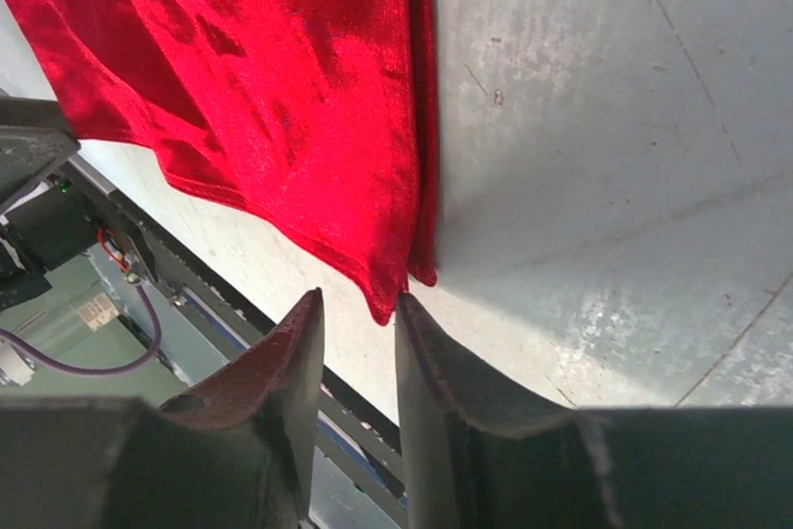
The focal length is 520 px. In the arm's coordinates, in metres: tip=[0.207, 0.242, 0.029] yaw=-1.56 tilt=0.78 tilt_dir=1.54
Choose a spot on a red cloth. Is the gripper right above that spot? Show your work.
Red cloth: at (241, 61)
Going straight down, the gripper lands at: (378, 283)
Error right in the image ≈ -0.061 m
Error up in the image ≈ 0.045 m
Image right, in the arm's axes = (cos(yaw), sin(yaw)) = (cos(-1.56), sin(-1.56)) = (0.011, -1.000)
Image up, in the arm's axes = (-sin(yaw), cos(yaw)) = (1.000, 0.011)
Move = error right × image right + error up × image up = -0.061 × (0.011, -1.000) + 0.045 × (1.000, 0.011) = (0.044, 0.061) m
Goal = tip + move = (0.207, 0.242) + (0.044, 0.061) = (0.251, 0.303) m
Length of the move = √(0.044² + 0.061²) = 0.075 m
Lined up (within 0.02 m)? 0.075 ≥ 0.02, so no
